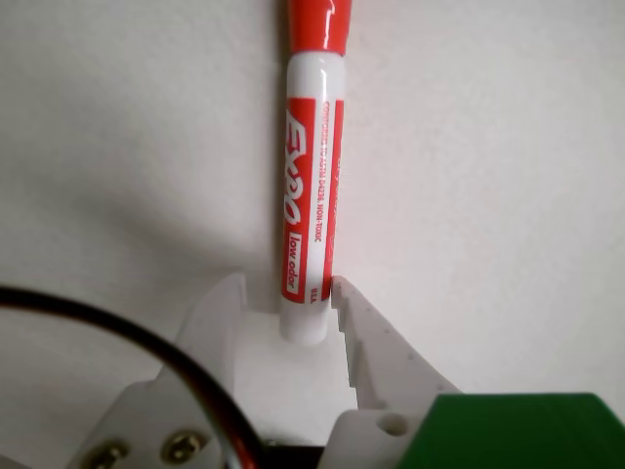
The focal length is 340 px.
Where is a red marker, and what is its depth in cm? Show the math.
Pixel: (311, 195)
Edges: (285, 171), (339, 173)
Apparent size = sqrt((339 - 285)^2 + (173 - 171)^2) = 54 px
Real size ≈ 1.7 cm
Depth = focal length * real size / apparent size = 340 * 1.7 / 54 = 10.7 cm
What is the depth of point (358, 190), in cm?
11.9
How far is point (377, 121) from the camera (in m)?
0.110
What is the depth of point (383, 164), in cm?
11.6
